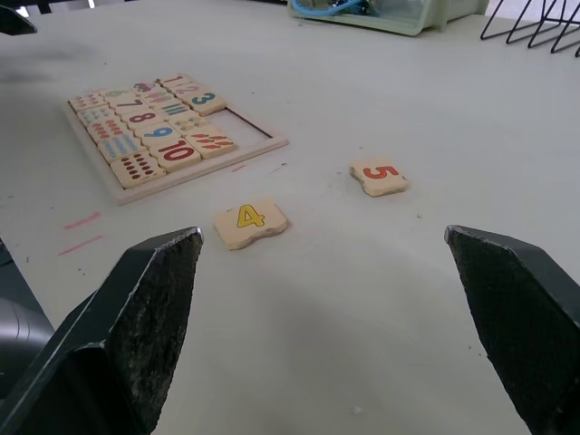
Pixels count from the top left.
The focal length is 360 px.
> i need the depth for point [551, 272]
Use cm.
6.8cm
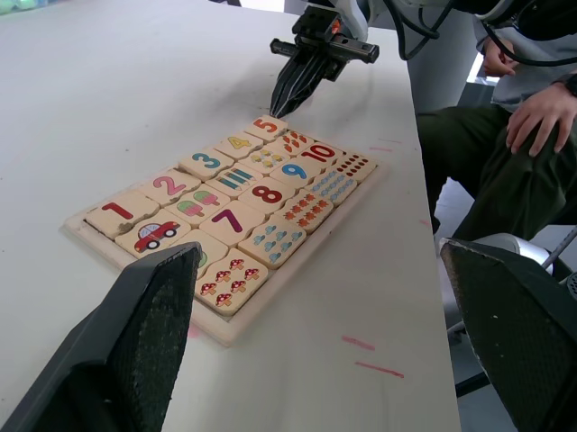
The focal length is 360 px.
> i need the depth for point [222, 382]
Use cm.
15.1cm
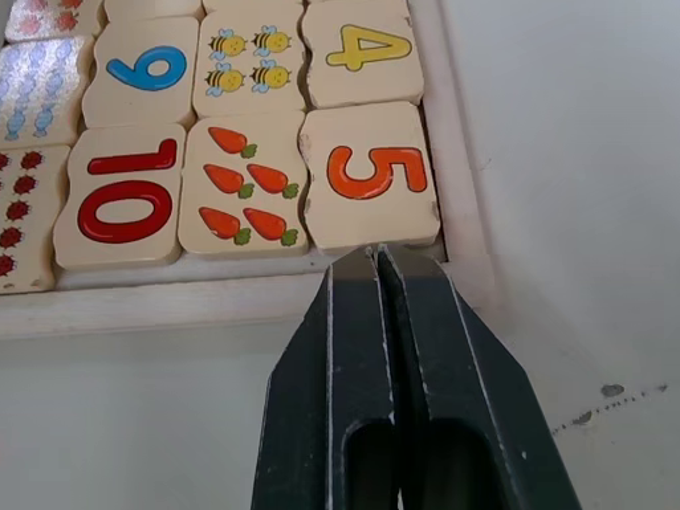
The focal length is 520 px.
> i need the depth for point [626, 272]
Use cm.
10.8cm
